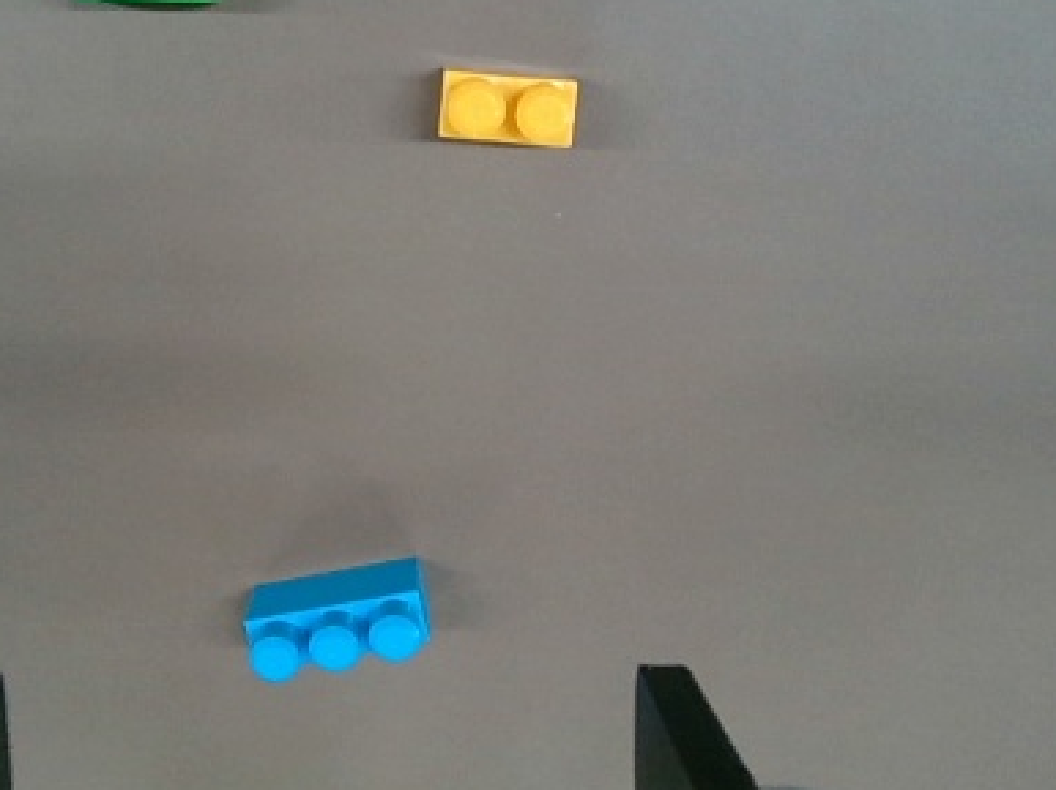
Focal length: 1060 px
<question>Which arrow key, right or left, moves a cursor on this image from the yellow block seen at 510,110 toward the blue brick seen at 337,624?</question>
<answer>left</answer>
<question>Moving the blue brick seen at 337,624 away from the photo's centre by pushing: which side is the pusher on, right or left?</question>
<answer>right</answer>
